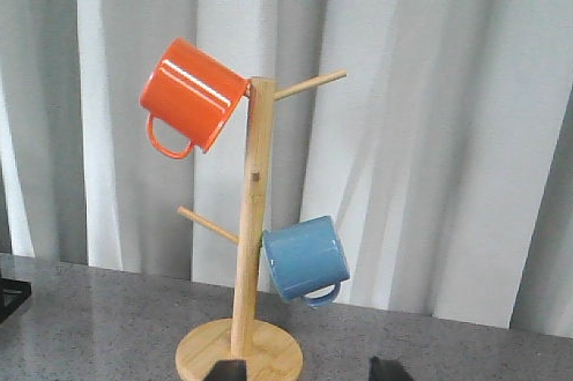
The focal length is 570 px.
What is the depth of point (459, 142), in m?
0.642
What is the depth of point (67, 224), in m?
0.757
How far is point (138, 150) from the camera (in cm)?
68.8
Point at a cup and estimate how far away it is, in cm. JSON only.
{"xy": [305, 256], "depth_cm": 52.5}
